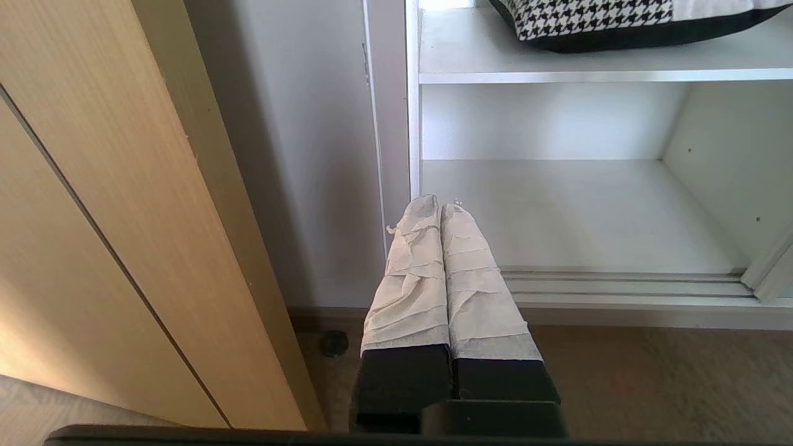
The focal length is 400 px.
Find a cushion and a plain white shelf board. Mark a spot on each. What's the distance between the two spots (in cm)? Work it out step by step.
Cushion: pixel (560, 25), depth ~ 65.0 cm
Plain white shelf board: pixel (474, 53), depth ~ 74.4 cm
Gap in the image plane ~ 12.2 cm
Depth gap = 74.4 - 65.0 = 9.4 cm
Straight-line distance = sqrt(gap in the image plane**2 + depth gap**2) = sqrt(12.2**2 + 9.4**2) = 15.4 cm
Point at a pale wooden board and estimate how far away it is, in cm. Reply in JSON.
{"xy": [87, 345], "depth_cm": 61.1}
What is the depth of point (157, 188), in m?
0.329
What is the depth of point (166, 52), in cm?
25.7
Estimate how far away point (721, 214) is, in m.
0.982
